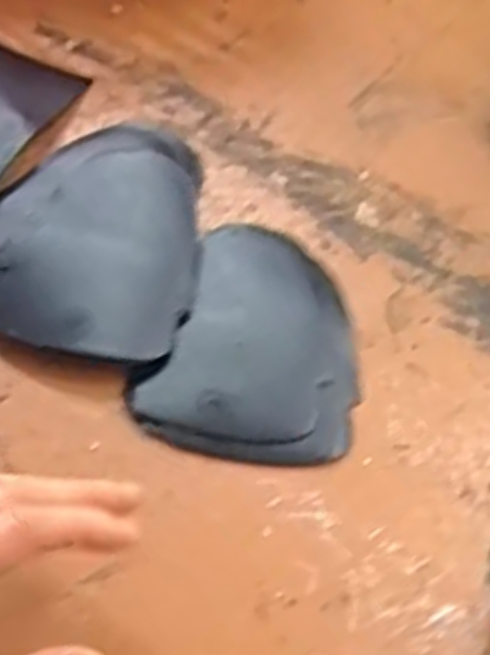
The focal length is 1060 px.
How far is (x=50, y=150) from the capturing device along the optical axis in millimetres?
604

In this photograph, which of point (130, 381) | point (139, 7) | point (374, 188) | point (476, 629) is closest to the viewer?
point (476, 629)

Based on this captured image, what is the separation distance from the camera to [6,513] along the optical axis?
1.257 feet

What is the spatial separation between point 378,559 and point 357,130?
27.6 cm

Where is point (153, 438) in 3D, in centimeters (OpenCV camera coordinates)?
(-4.3, 5.2, 50.1)

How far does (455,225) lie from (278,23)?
197 mm

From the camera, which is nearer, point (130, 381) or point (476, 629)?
point (476, 629)

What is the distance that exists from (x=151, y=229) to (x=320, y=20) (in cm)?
21.7

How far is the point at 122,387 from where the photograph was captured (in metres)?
0.516

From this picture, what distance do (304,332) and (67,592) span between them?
0.176 meters

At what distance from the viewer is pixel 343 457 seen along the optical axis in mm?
499

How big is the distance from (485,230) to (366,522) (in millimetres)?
199

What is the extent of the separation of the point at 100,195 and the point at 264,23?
7.80 inches

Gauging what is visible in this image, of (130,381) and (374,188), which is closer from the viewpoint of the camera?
(130,381)

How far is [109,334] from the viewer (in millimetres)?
526

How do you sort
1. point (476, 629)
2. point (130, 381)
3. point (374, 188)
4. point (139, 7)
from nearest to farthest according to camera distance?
point (476, 629) → point (130, 381) → point (374, 188) → point (139, 7)

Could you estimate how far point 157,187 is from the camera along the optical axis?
58.6 cm

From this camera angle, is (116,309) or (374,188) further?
(374,188)

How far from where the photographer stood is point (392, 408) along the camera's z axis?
1.698 ft

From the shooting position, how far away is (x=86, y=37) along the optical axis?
678 millimetres

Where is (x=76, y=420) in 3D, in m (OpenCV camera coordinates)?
(-0.080, 0.044, 0.503)

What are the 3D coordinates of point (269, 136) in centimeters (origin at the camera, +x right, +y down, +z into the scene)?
(1.5, -11.4, 63.6)

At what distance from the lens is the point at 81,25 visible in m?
0.687
